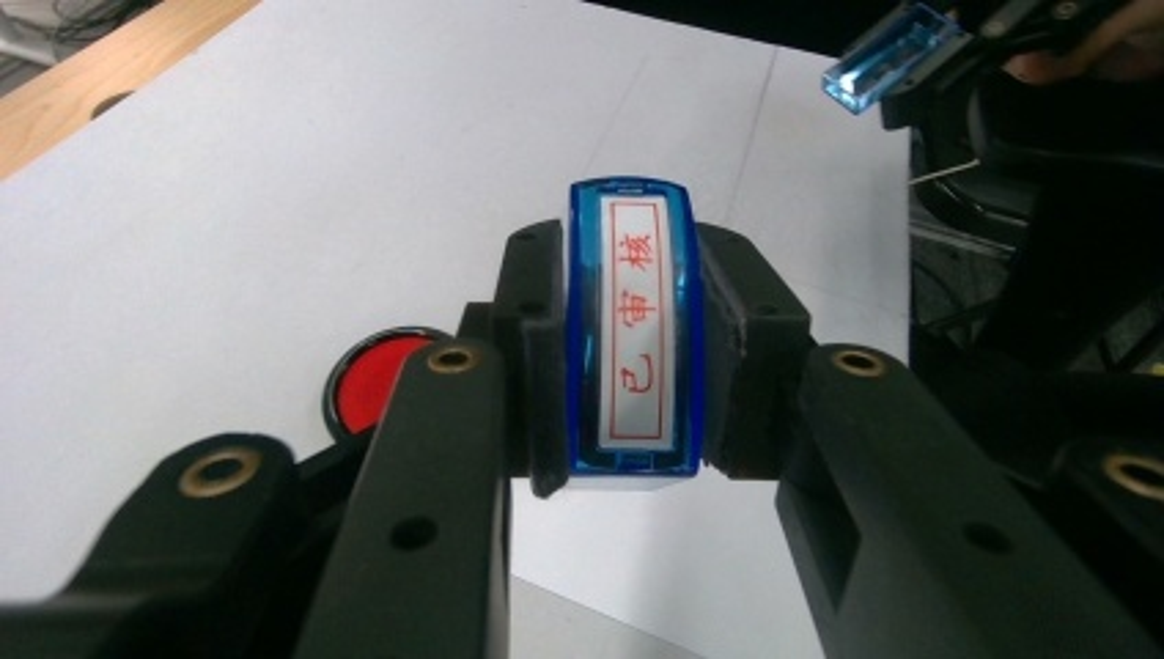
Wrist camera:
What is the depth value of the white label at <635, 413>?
9.8 cm
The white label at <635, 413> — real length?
4.4 cm
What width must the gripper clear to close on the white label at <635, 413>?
1.1 cm
